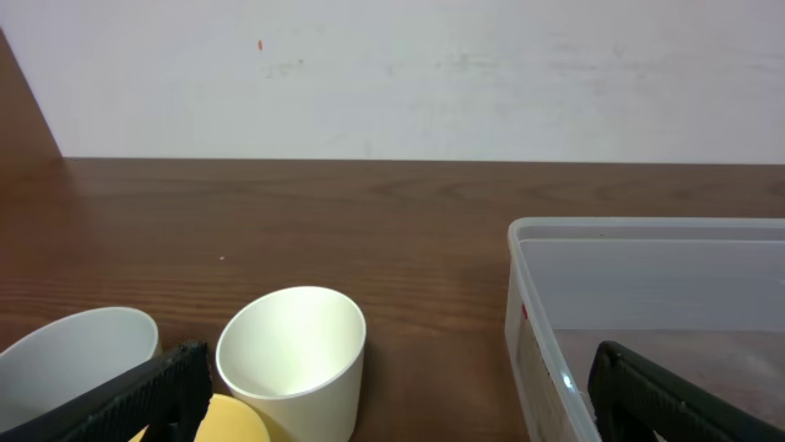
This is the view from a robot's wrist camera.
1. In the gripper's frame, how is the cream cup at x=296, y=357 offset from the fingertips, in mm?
62 mm to the left, 116 mm down, 117 mm forward.
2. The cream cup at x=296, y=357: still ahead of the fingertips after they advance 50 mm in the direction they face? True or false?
True.
